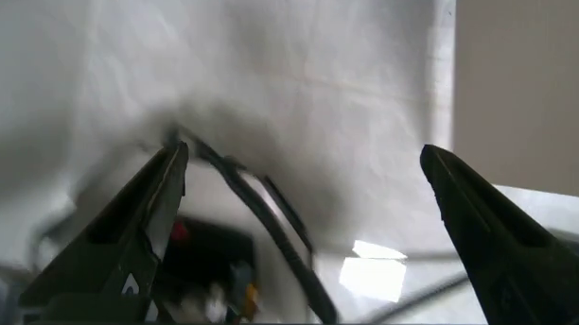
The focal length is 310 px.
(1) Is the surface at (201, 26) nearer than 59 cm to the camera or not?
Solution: no
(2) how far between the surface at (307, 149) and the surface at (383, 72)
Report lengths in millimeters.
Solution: 254 mm
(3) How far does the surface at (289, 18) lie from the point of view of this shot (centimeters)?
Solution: 74.8 cm
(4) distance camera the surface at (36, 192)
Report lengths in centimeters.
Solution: 76.1 cm
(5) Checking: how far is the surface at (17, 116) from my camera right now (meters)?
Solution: 0.668 m
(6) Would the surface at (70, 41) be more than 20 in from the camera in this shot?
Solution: yes
